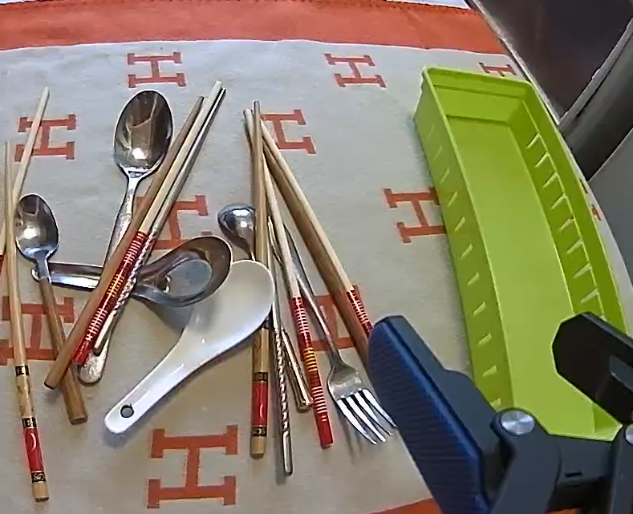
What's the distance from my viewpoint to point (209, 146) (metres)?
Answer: Around 0.340 m.
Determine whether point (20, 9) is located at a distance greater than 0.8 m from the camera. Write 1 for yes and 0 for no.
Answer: 0
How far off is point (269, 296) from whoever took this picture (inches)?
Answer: 10.9 in.
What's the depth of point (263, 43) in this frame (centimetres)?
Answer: Roughly 40.6 cm.
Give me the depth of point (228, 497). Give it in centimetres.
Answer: Somewhere near 24.0 cm.
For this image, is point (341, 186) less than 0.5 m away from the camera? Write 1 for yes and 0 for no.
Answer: 1
